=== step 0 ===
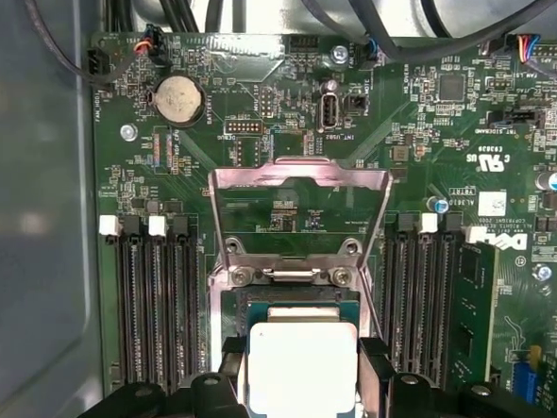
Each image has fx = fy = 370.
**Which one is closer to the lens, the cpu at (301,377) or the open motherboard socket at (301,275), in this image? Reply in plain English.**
The cpu is closest.

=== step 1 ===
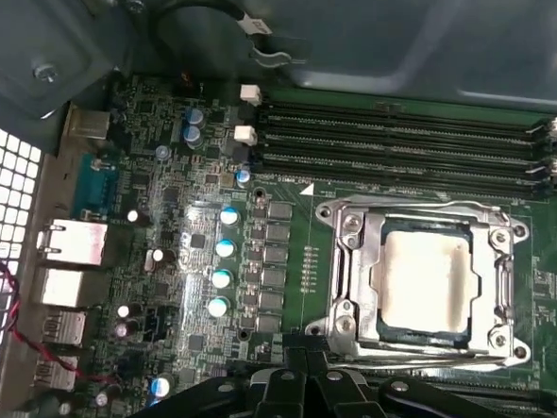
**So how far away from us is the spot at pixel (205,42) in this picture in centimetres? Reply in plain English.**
Looks like 16.5cm.

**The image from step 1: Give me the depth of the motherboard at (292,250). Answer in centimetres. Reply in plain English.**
Roughly 18.0cm.

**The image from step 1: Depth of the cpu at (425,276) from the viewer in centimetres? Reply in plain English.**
Depth: 16.9cm.

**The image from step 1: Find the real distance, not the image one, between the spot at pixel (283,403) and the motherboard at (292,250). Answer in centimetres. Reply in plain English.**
About 9.0cm apart.

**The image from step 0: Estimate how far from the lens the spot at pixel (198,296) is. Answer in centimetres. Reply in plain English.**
That's 17.8cm.

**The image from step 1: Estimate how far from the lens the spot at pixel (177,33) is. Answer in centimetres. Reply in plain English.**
The camera is 15.8cm from the spot at pixel (177,33).

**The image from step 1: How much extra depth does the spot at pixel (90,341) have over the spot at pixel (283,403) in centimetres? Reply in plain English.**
6.9cm.

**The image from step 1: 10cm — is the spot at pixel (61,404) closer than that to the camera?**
No

